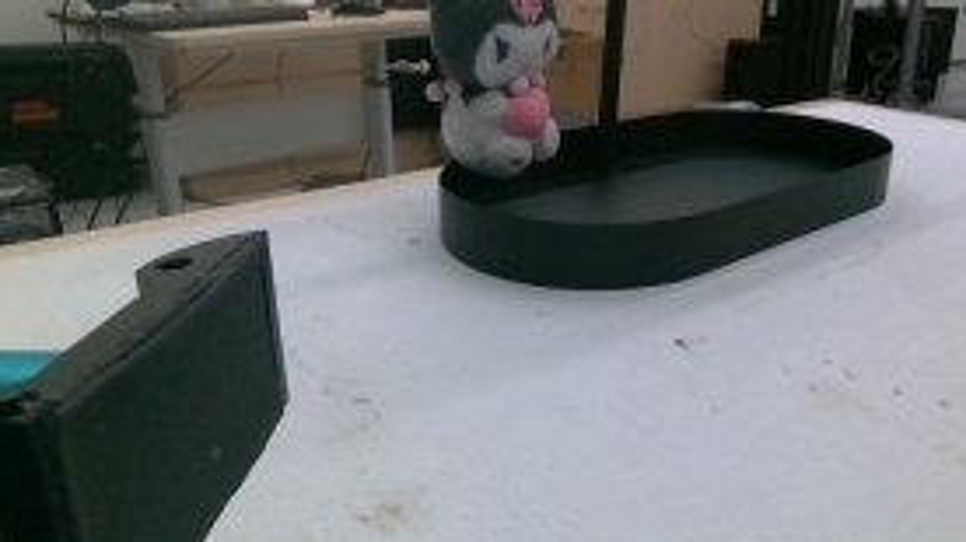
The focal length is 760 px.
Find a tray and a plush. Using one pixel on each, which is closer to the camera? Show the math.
Tray: pixel (666, 194), depth ≈ 46.0 cm
Plush: pixel (491, 5), depth ≈ 35.4 cm
Compare the depths: 35.4 < 46.0
Closer to the camera: plush
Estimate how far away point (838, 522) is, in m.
0.195
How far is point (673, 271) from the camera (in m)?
0.332
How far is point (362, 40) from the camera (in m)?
1.533
